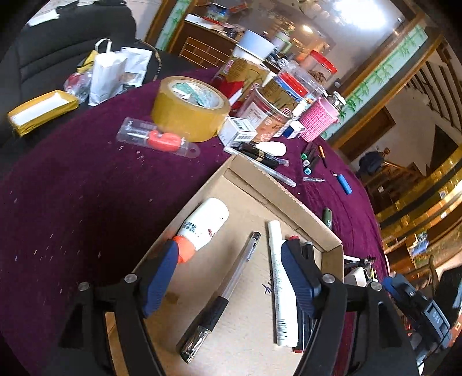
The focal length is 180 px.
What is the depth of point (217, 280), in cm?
14.3
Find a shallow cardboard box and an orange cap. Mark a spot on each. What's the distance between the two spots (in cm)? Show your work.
Shallow cardboard box: at (241, 346), depth ≈ 11.4 cm
Orange cap: at (186, 250), depth ≈ 12.5 cm
Offset across the image ≈ 10.2 cm
Depth offset = 12.5 − 11.4 = 1.1 cm
Total distance = √(offset across the image² + depth offset²) = √(10.2² + 1.1²) = 10.3 cm
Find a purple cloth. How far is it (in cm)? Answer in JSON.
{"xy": [85, 204], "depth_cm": 11.9}
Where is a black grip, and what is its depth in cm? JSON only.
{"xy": [210, 318], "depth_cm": 10.9}
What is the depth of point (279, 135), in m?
0.379
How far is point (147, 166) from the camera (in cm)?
17.4
